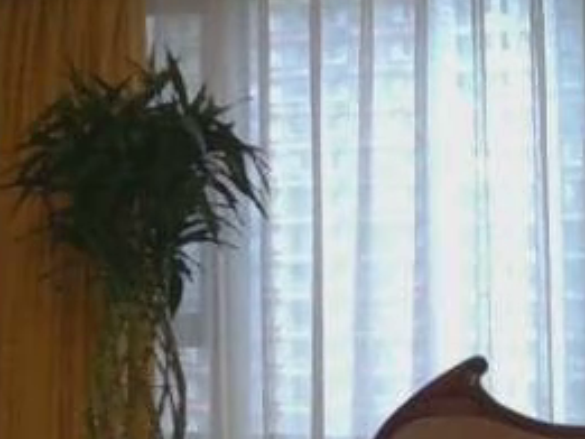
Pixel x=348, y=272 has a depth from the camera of 3.07 meters.
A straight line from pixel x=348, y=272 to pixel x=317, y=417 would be 0.52 meters long.
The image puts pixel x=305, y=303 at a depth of 3.09 meters.
